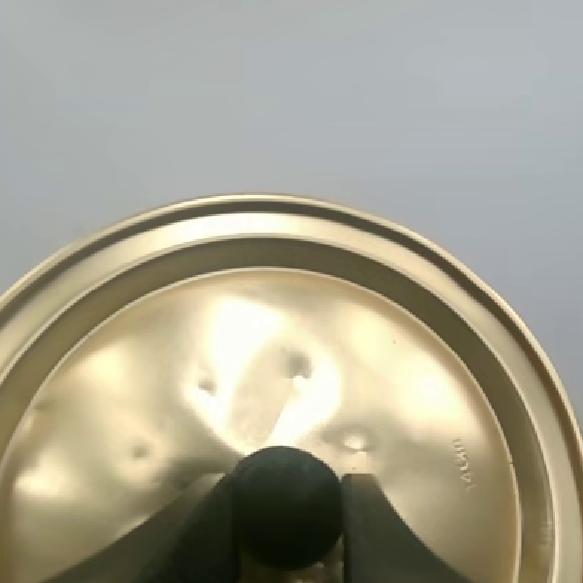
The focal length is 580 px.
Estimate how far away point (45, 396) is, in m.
0.144
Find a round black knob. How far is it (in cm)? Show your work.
Pixel: (286, 490)
Endpoints: (287, 448), (287, 568)
Apparent size = 568 - 448 = 120 px
Real size: about 2.5 cm
Depth = focal length * real size / apparent size = 580 * 2.5 / 120 = 12.1 cm
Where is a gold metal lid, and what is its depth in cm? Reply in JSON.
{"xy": [223, 327], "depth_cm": 14.9}
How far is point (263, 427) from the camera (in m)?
0.143
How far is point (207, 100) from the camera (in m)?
0.356
